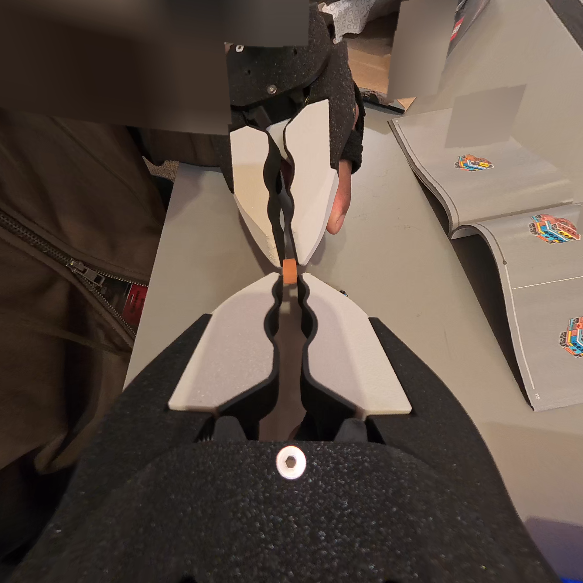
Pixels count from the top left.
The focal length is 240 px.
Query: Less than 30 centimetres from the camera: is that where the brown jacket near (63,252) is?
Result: Yes.
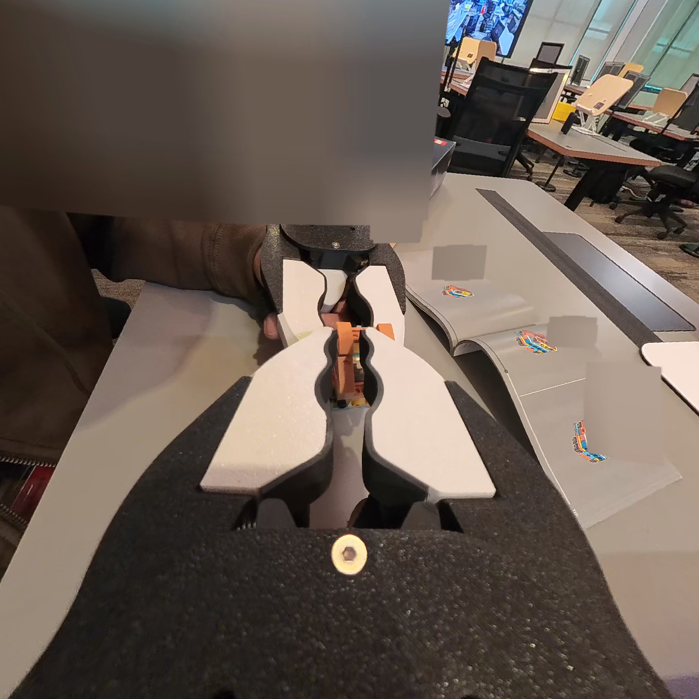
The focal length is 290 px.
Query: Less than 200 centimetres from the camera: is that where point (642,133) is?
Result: No.
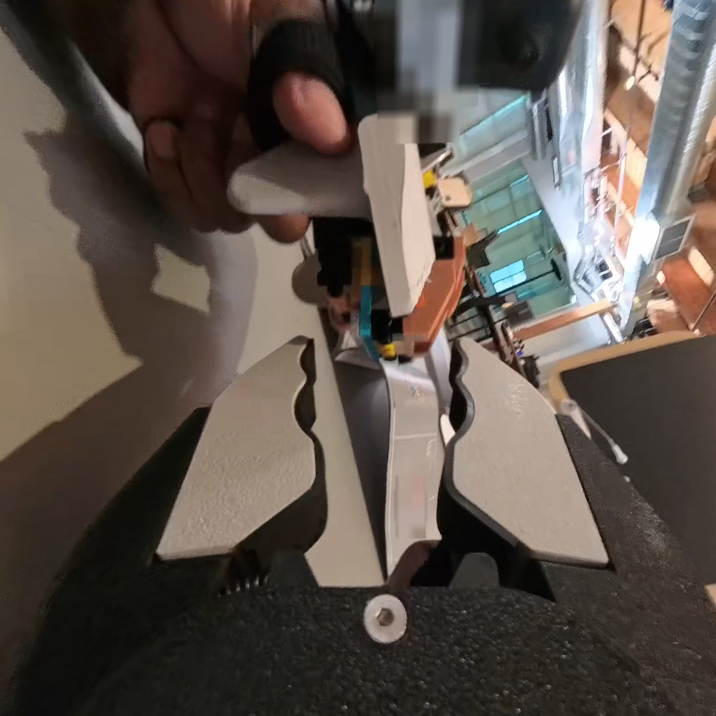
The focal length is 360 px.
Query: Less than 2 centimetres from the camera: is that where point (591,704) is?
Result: No.
